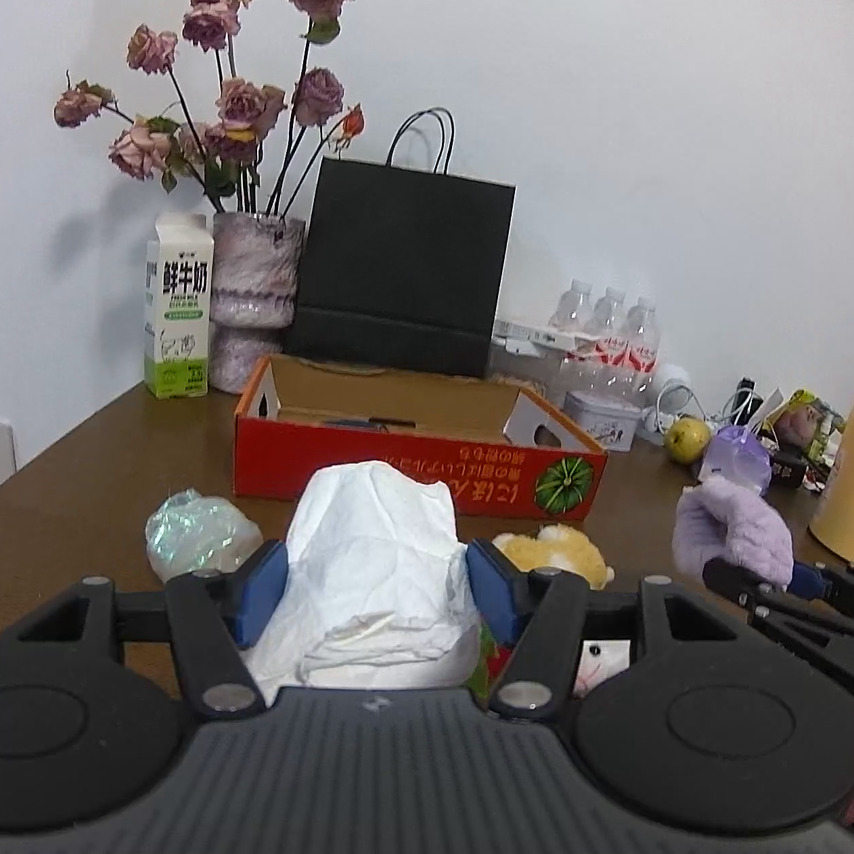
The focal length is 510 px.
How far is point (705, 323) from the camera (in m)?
0.766
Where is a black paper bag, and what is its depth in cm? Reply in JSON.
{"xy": [401, 266], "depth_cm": 62.7}
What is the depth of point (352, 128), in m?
0.469
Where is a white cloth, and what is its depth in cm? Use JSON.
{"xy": [375, 608], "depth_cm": 12.2}
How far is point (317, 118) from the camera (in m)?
0.504
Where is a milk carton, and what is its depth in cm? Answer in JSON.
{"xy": [179, 260], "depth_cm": 56.6}
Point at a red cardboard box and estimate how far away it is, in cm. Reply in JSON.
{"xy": [507, 455], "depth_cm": 41.9}
